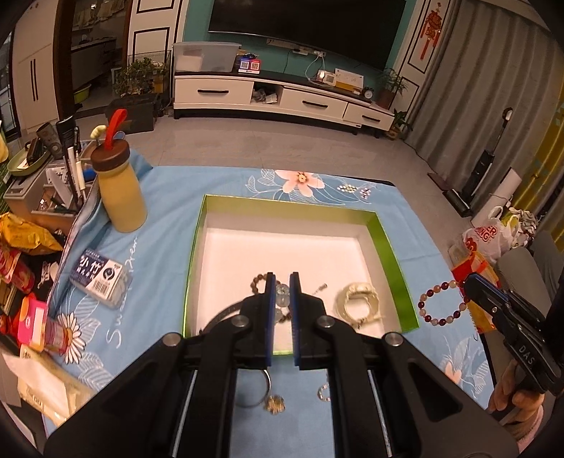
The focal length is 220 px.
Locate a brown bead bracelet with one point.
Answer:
[257,280]

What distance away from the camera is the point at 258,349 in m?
0.069

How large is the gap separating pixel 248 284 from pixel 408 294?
0.220 meters

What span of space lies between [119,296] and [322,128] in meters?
2.020

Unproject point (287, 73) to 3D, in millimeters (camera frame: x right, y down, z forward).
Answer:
(48, -1396, 1622)

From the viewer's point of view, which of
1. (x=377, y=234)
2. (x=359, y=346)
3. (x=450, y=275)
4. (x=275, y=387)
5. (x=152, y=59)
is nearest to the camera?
(x=359, y=346)

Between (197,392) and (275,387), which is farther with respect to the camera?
(275,387)

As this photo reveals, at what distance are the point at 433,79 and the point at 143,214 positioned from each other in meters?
2.975

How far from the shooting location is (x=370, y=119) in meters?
1.821

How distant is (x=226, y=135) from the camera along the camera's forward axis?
1423mm

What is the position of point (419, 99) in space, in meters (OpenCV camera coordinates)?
(1.651, -1.532, 1.930)

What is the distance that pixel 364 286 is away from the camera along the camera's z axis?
11.23 inches

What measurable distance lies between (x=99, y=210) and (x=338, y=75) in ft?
7.080

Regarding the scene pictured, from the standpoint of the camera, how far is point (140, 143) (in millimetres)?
1178

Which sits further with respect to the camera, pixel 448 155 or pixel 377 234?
pixel 448 155

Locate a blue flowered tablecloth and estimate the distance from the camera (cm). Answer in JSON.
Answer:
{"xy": [166, 196], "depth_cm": 36.3}

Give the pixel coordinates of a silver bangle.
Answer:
(262, 389)

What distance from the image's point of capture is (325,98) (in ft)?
5.205

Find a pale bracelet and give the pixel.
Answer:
(359,300)

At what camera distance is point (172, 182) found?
388mm

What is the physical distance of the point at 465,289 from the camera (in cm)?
14.0
